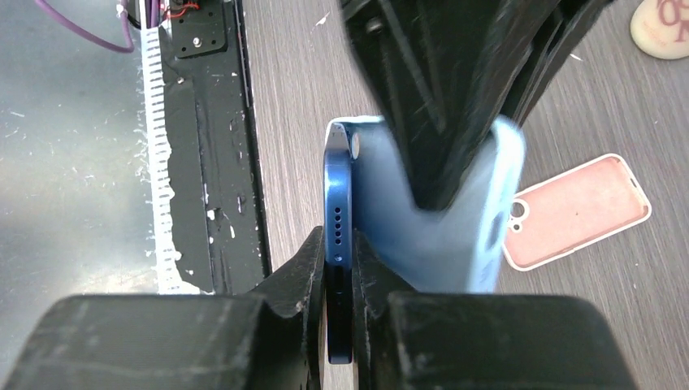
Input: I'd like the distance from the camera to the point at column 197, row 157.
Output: 0.426 meters from the camera.
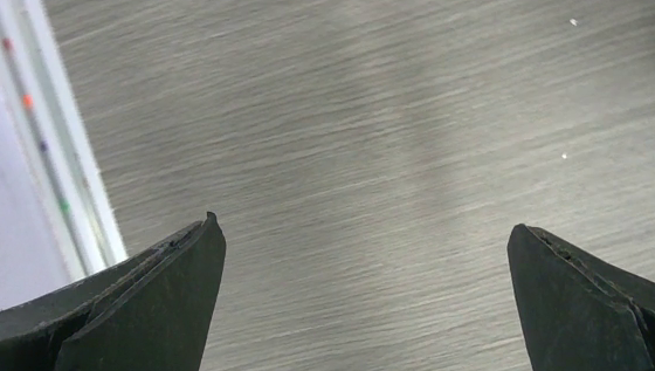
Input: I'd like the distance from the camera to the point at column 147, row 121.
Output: 0.311 meters from the camera.
